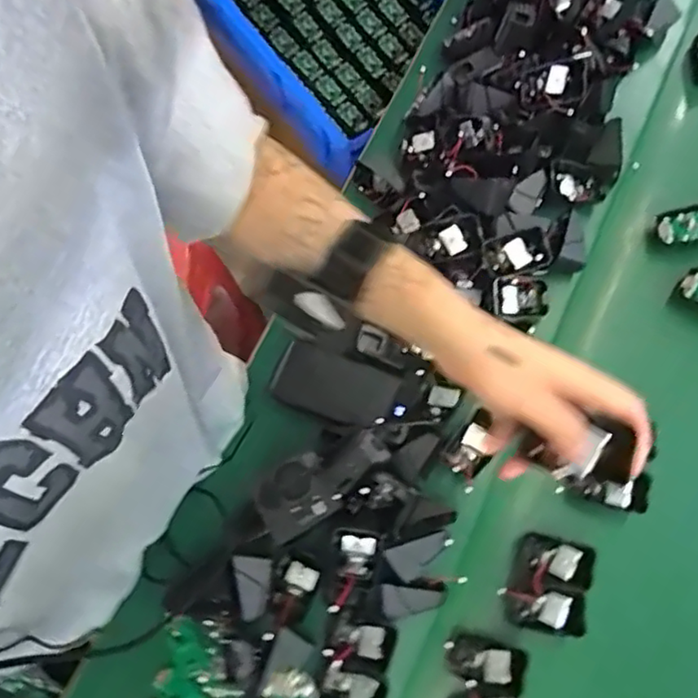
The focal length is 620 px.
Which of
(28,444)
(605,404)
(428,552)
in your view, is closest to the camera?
(28,444)

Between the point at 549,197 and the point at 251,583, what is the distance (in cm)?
53.2

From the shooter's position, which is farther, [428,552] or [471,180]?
[471,180]

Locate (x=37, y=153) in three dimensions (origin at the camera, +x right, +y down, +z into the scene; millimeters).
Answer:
(-118, -73, 235)

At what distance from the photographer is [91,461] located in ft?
1.05

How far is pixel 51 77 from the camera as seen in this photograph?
9.24 inches

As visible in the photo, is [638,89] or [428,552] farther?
[638,89]

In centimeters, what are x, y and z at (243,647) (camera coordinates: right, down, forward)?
(-9.5, 27.1, 54.2)

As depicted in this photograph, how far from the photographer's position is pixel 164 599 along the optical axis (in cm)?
60.6

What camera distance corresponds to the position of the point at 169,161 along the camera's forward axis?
0.34 metres

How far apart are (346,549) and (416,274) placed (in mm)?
298

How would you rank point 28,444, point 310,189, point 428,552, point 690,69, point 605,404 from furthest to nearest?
1. point 690,69
2. point 428,552
3. point 310,189
4. point 605,404
5. point 28,444

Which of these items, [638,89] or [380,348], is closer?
[380,348]

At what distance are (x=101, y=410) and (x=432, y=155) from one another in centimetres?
56.1

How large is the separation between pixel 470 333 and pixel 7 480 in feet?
0.87

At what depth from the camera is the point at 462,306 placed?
0.39 m

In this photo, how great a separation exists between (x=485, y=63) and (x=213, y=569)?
657 millimetres

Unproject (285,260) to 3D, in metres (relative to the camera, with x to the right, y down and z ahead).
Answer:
(-0.045, -0.061, 0.432)

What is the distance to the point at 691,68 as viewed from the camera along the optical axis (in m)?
0.81

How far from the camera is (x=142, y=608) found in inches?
23.61

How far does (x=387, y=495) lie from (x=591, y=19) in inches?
23.29

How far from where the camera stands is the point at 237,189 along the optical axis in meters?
0.41

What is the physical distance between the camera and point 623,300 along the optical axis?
0.74m
